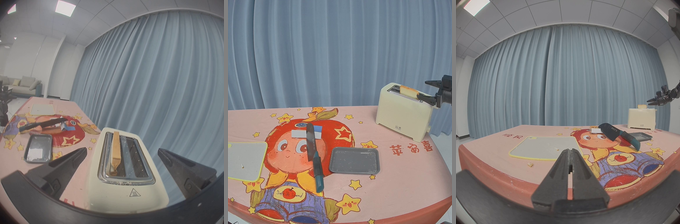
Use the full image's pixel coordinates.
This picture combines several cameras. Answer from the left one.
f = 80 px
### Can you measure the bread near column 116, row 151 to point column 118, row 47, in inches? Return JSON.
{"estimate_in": 68.3}

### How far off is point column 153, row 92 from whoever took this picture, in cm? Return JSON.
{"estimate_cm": 71.5}

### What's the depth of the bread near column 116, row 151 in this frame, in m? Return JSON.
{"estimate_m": 0.111}

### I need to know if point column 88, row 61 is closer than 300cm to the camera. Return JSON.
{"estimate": true}

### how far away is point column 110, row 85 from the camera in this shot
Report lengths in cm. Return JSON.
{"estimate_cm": 119.3}

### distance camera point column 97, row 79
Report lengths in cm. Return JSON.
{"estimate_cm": 162.4}

